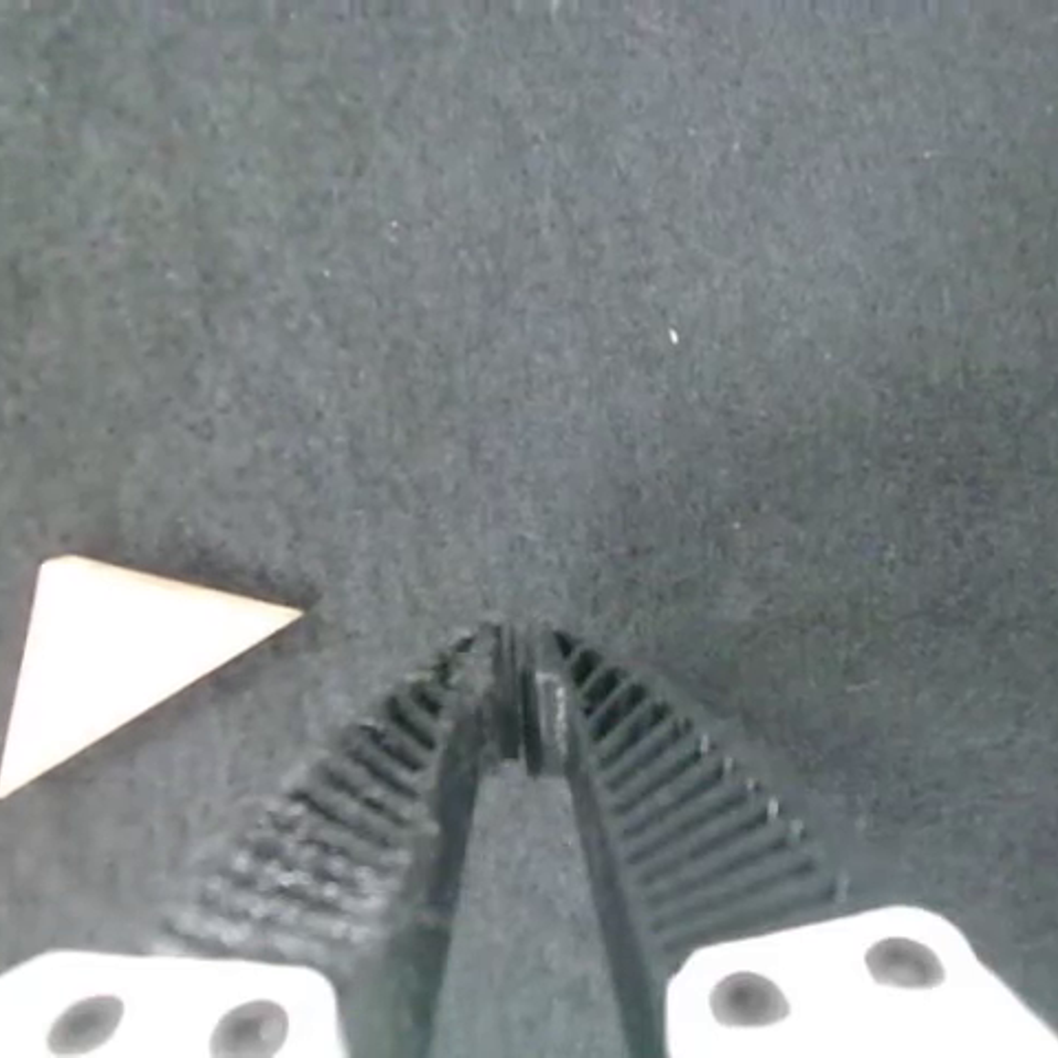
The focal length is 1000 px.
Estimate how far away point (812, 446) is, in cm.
14.3
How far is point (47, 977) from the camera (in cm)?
7.7
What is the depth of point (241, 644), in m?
0.141
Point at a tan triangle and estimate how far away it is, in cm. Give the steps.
Location: (124, 649)
Endpoints: (59, 557), (151, 707)
Size in pixels = √((151 − 59)² + (707 − 557)²) = 176 px
True size ≈ 2.4 cm
Distance from the camera = focal length × true size ÷ size in pixels = 1000 × 2.4 ÷ 176 = 13.6 cm
